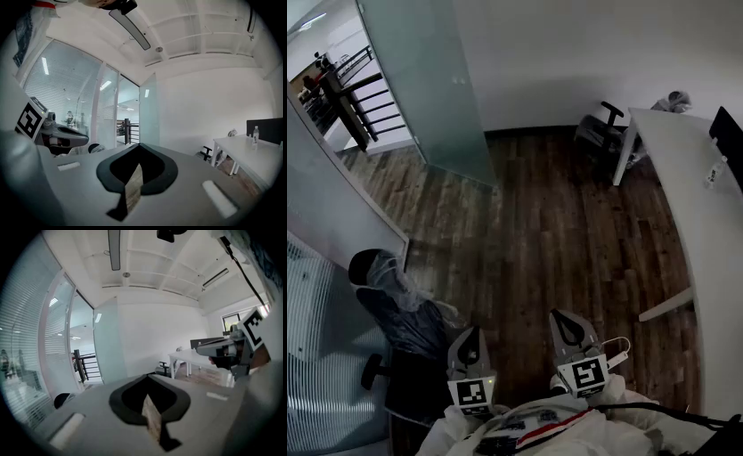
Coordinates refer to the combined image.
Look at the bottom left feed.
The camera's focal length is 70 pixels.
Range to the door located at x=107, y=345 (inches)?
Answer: The door located at x=107, y=345 sits about 51.6 in away.
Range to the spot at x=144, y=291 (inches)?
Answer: The spot at x=144, y=291 sits about 85.8 in away.
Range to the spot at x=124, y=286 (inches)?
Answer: The spot at x=124, y=286 sits about 79.7 in away.
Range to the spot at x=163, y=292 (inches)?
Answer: The spot at x=163, y=292 sits about 92.1 in away.
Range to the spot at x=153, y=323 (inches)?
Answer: The spot at x=153, y=323 sits about 79.7 in away.
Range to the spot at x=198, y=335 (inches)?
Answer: The spot at x=198, y=335 sits about 94.5 in away.
